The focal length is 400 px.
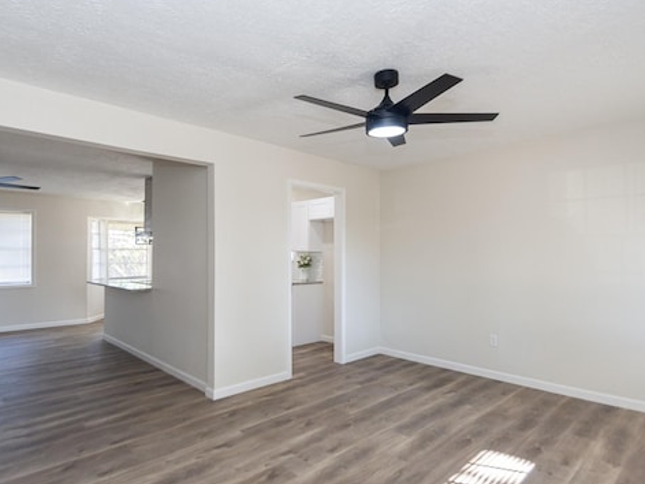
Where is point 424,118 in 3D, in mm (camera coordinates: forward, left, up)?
(2568, -637, 778)

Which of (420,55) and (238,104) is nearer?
(420,55)

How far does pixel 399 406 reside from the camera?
3.61 metres

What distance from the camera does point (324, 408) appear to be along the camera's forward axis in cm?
354

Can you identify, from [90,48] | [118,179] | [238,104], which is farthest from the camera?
[118,179]

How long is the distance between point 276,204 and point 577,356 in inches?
131

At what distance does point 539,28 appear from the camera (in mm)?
2188

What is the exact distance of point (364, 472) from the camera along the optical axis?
251 centimetres

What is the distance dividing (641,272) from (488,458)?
2218 mm

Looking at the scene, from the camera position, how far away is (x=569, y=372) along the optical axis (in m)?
3.97

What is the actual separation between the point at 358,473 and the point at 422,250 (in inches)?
122

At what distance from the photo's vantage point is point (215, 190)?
380 cm

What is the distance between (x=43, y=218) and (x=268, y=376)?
19.1 ft

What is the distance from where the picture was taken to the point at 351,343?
514 cm

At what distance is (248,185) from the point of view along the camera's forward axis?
4061mm

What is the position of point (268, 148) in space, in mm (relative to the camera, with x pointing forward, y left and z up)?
(4239, 582, 993)

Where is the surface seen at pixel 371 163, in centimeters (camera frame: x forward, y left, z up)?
(511, -60, 99)

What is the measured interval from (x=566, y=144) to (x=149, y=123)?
3890 mm

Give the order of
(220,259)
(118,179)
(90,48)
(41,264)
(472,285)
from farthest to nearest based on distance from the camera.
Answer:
(41,264) → (118,179) → (472,285) → (220,259) → (90,48)

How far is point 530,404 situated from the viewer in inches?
147

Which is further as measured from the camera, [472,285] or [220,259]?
[472,285]

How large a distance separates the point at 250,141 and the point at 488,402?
3.41 m
